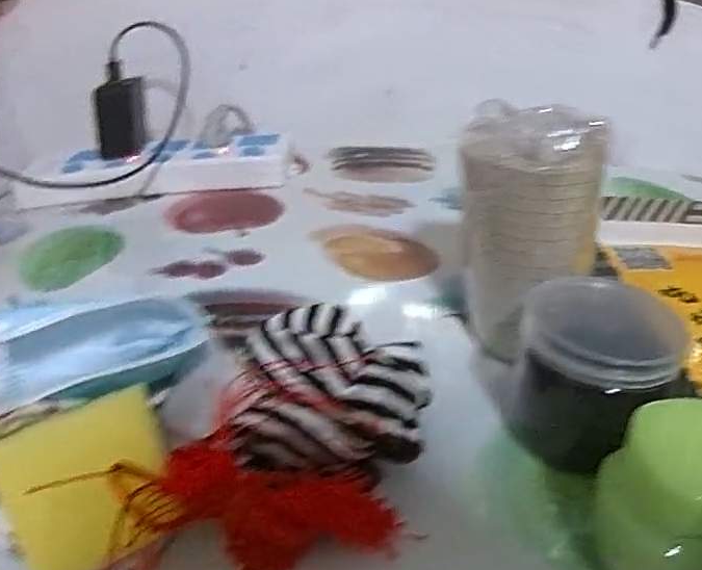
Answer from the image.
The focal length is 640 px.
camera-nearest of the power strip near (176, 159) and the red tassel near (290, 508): the red tassel
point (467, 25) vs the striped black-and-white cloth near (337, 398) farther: point (467, 25)
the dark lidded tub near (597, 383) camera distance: 22 cm
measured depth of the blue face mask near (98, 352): 22 cm
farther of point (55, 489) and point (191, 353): point (191, 353)
